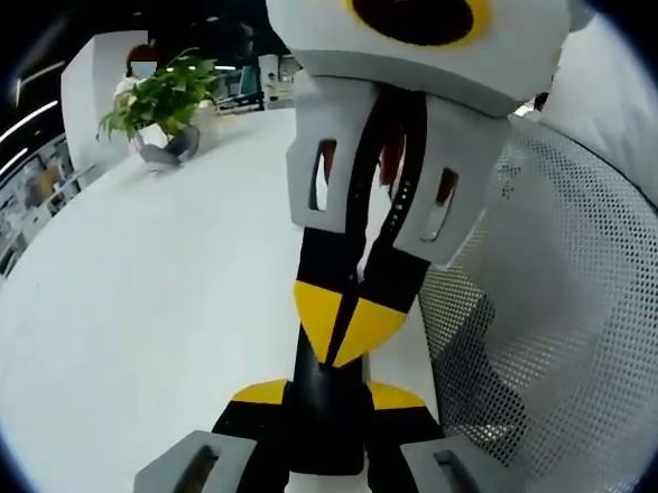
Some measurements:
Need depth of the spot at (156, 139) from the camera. 18.6 inches
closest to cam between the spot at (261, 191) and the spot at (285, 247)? The spot at (285, 247)
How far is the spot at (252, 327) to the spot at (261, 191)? 8.5 inches
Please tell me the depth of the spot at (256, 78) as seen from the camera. 51.8 inches
